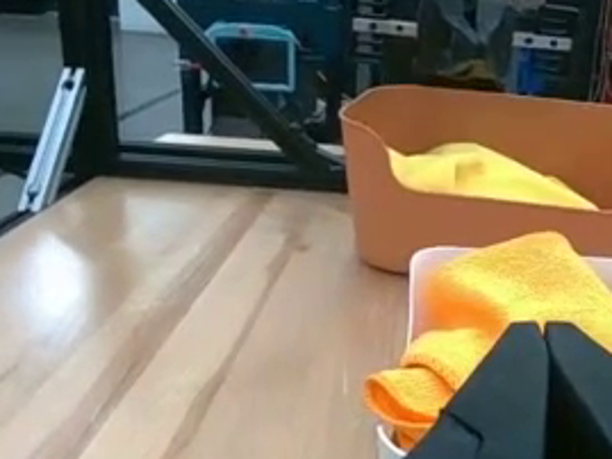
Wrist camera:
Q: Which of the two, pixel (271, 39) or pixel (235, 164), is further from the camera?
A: Pixel (271, 39) is farther.
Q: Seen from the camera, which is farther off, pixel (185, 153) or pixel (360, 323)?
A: Pixel (185, 153).
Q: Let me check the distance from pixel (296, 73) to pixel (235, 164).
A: Roughly 217.7 cm in a straight line.
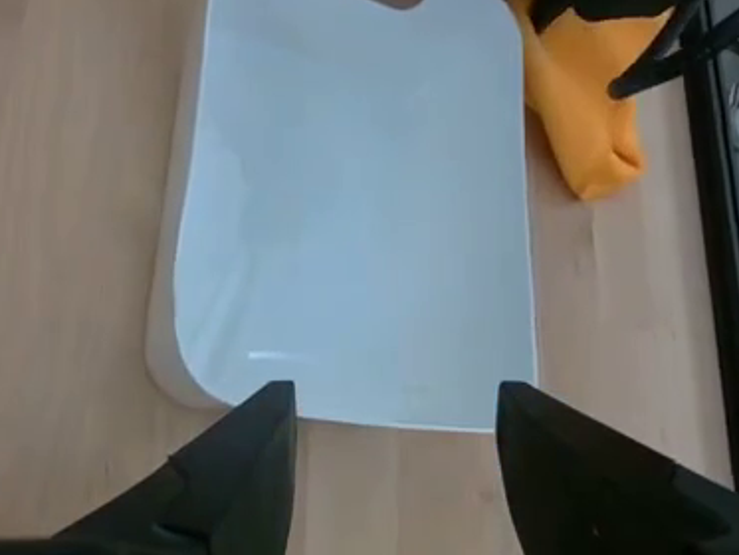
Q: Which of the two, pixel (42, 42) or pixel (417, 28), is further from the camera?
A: Pixel (417, 28) is farther.
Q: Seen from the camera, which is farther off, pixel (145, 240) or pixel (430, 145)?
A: Pixel (430, 145).
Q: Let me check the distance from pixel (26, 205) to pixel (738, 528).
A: Roughly 25.3 cm in a straight line.
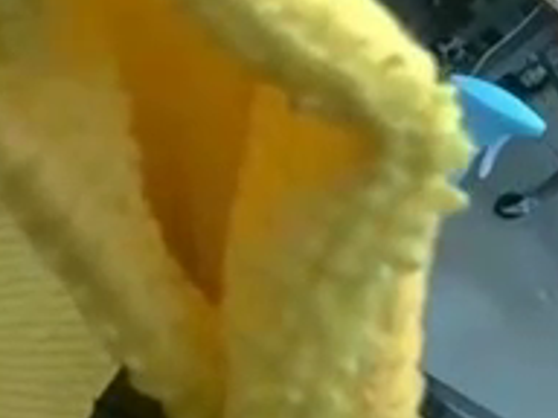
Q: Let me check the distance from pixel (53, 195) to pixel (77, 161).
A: Roughly 0.3 cm in a straight line.
